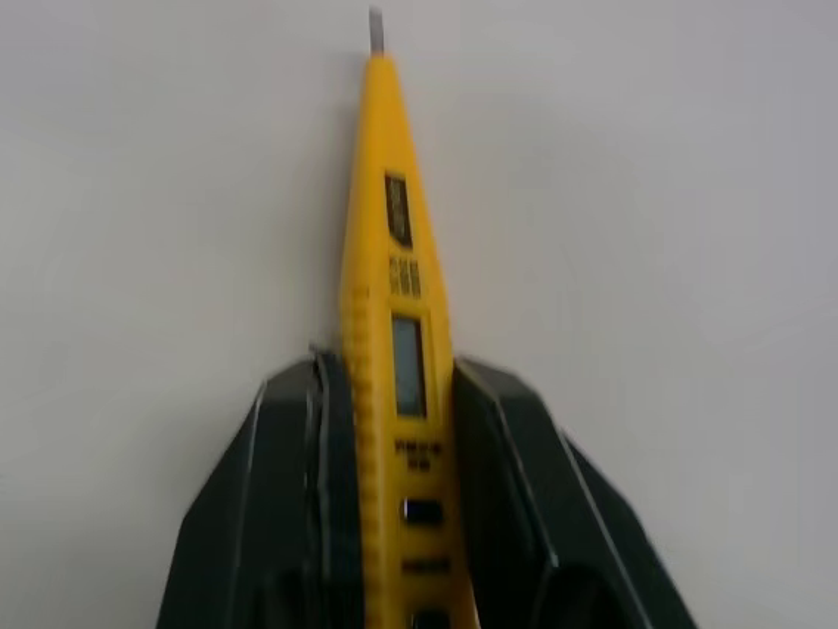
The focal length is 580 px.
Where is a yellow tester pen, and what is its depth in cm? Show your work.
Position in the image: (396, 371)
Endpoints: (344, 355), (450, 348)
Size in the image = √((450 - 344)² + (355 - 348)²) = 106 px
Physical size ≈ 1.7 cm
Depth = focal length · physical size / size in the image = 580 · 1.7 / 106 = 9.3 cm
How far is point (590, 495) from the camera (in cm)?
6.2
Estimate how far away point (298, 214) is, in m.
0.112
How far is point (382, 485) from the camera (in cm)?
8.0
